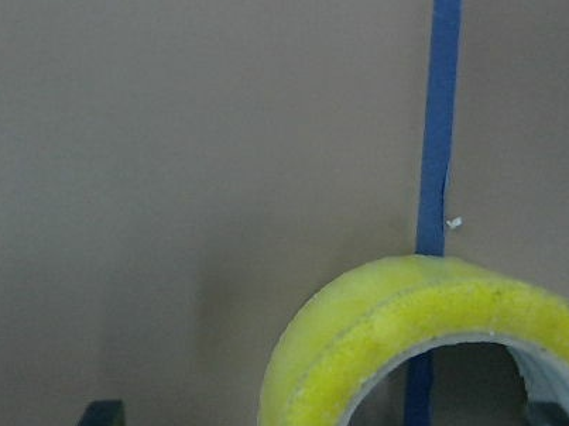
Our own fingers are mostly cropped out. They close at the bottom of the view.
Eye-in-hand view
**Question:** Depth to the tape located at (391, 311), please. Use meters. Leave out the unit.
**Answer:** 0.178

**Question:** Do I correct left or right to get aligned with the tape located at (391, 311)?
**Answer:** right

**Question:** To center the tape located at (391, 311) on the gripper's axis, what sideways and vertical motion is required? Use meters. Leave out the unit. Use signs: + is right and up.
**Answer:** (0.021, 0.020)

